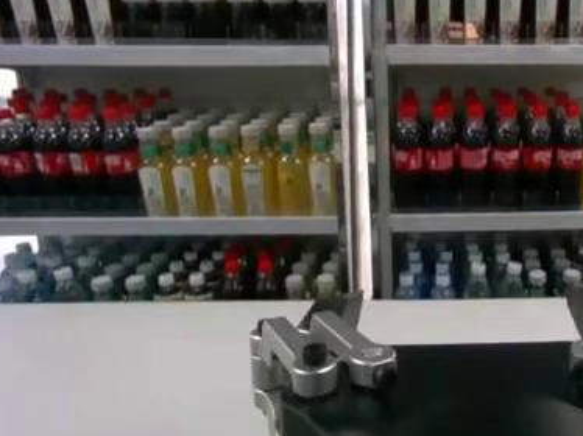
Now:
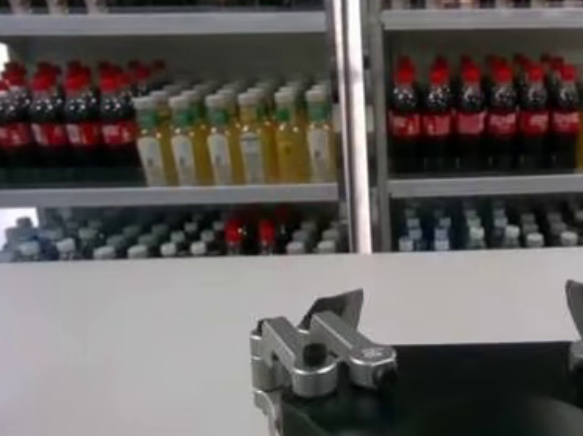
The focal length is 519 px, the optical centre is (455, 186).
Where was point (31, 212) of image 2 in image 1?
[32, 239]
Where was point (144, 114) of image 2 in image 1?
[146, 144]
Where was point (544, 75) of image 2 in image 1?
[549, 110]
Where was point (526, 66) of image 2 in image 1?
[530, 99]
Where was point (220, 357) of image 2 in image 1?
[203, 419]
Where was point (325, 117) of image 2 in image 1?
[327, 150]
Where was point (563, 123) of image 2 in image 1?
[567, 160]
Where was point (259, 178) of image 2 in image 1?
[260, 209]
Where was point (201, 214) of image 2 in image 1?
[201, 243]
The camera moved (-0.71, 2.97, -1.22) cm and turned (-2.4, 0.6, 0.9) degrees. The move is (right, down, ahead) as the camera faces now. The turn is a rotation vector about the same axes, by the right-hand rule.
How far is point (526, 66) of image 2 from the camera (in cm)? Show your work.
Match in image 1: (530, 99)
Lens distortion: small
Corrected for the turn = (530, 99) rotated by (2.4, -0.6, -0.9) degrees = (523, 75)
Parallax in y = 75 - 66 = 9 px, too small to triangulate
Depth by eye ≈ 121.8 cm
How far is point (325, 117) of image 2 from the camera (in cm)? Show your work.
Match in image 1: (327, 150)
Lens distortion: small
Corrected for the turn = (327, 150) rotated by (2.4, -0.6, -0.9) degrees = (320, 130)
Parallax in y = 130 - 117 = 13 px
Pixels from centre = 130 - 186 = -56 px
Depth = (focal length · move down - pixels from centre · move ahead) / parallax = (519 · 2.97 - (-56) · (-1.22)) / 13 = (1541.43 - 68.32) / 13 = 1473.11 / 13 = 113.3 cm
